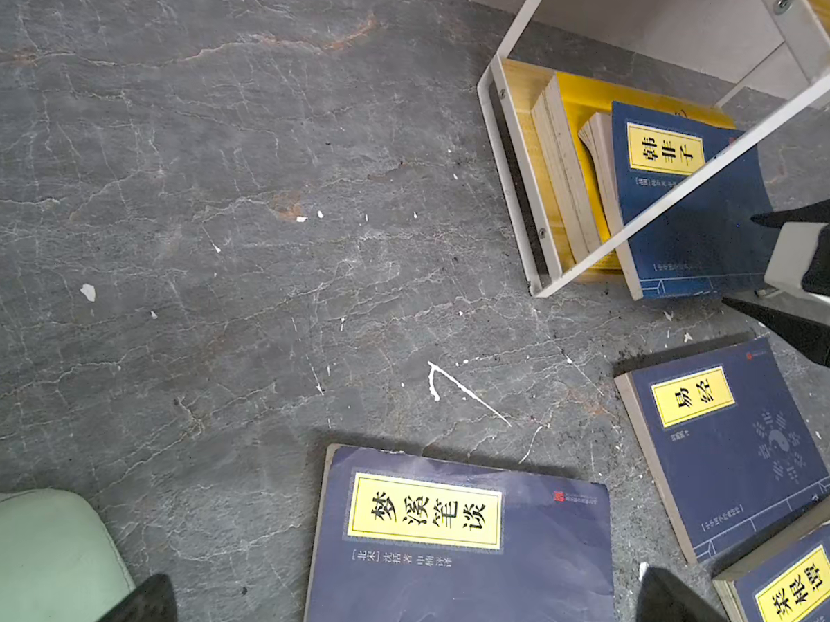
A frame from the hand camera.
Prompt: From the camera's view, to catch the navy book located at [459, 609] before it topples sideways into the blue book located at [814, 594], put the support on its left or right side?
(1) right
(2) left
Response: (1)

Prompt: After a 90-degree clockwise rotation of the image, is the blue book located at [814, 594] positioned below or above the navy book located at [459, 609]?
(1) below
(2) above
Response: (1)

